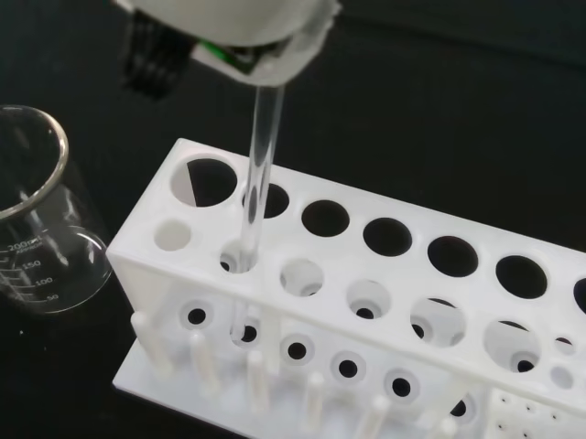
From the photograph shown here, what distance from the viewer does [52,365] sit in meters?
0.30

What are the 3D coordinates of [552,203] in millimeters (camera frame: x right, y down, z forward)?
(166, -11, 363)

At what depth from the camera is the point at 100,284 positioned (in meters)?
0.32

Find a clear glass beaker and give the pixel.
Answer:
[37, 230]

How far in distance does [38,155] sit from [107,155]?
0.311 feet

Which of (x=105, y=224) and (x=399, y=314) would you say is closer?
(x=399, y=314)

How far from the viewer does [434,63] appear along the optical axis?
0.44 m

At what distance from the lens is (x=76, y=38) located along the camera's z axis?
44.5cm

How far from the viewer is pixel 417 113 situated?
406 millimetres

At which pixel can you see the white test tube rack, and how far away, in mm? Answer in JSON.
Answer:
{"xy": [367, 302], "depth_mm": 314}

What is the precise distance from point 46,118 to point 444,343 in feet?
0.75

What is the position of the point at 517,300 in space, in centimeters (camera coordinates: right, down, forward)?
(8.9, 3.2, 22.6)

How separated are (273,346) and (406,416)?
78 mm

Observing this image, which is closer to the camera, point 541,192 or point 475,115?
point 541,192

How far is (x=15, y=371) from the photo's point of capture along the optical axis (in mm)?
295

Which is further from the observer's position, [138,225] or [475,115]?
[475,115]

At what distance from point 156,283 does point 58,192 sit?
61 millimetres

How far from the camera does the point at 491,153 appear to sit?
1.267ft

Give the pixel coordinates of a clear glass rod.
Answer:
(258, 174)

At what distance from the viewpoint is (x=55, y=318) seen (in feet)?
1.02
